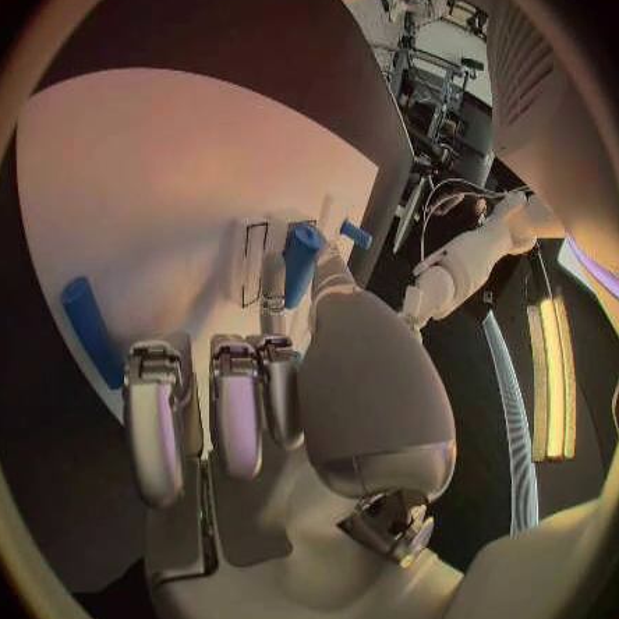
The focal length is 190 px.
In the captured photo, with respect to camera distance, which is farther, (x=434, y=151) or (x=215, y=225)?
(x=434, y=151)

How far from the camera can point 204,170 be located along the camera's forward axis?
0.262 feet

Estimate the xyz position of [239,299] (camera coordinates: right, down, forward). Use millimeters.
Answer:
(-59, -7, 151)

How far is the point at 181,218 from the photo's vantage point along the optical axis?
82 mm

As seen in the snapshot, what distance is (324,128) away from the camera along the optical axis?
0.448ft

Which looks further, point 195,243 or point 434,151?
point 434,151

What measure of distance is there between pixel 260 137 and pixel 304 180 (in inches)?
2.36

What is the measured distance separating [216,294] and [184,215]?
55 millimetres

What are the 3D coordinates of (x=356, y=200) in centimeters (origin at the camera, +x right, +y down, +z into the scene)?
(7.0, -13.1, 25.9)

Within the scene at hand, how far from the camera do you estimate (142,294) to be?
0.078m

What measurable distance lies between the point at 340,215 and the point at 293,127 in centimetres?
13.6

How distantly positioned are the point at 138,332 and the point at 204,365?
71mm

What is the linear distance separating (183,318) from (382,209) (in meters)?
0.478

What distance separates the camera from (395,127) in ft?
0.891

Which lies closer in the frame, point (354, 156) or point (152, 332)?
point (152, 332)

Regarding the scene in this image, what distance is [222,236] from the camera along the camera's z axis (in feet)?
0.361

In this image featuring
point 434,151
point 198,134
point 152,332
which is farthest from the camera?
point 434,151

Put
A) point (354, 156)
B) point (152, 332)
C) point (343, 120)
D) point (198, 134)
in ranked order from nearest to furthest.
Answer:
point (198, 134) < point (152, 332) < point (343, 120) < point (354, 156)

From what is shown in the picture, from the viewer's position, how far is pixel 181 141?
0.205 ft

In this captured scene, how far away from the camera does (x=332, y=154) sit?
0.163 meters

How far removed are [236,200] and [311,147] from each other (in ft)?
0.257

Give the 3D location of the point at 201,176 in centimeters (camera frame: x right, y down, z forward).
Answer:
(-5.6, -5.7, 8.0)

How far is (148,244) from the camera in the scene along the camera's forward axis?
2.80 inches
